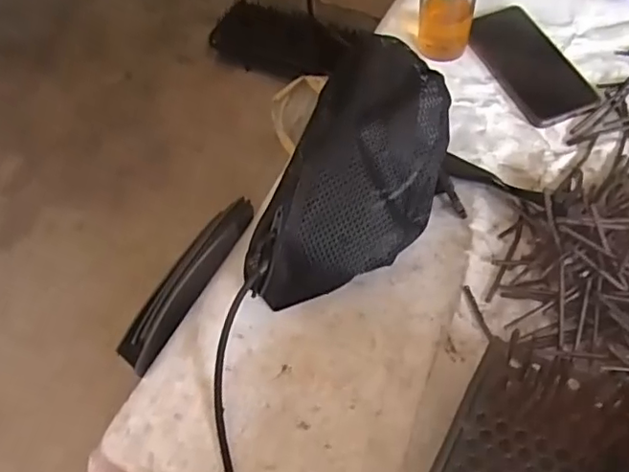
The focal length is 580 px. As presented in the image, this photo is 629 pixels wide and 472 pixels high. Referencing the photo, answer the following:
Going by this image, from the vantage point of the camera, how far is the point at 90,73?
5.213ft

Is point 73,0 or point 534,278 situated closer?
point 534,278

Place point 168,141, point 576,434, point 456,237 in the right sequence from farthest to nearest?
1. point 168,141
2. point 456,237
3. point 576,434

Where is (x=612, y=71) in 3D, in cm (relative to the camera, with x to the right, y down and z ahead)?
(30.9, -17.1, 58.1)

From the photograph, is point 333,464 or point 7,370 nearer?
point 333,464

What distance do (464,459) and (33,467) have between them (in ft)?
3.098

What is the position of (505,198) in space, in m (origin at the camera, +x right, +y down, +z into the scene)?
(0.171, -0.033, 0.505)

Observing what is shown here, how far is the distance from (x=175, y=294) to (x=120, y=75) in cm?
126.5

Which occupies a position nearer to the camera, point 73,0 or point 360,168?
point 360,168

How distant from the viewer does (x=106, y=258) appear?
124.9 cm

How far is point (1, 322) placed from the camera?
1155 mm

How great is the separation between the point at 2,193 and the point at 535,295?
136.8 cm

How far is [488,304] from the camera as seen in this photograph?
454 mm

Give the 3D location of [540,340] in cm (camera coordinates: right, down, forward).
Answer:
(17.3, 8.0, 43.2)

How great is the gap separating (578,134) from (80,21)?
166.4 cm

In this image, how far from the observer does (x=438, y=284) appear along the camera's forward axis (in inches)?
18.24

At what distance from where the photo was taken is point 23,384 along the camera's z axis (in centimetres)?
108.6

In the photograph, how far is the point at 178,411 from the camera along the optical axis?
1.403ft

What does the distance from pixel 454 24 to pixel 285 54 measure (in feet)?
2.856

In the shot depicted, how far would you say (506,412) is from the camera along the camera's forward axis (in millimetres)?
341

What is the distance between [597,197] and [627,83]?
0.148m

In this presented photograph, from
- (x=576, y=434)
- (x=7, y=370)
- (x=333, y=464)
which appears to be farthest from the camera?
(x=7, y=370)

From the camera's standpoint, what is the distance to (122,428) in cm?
42.6
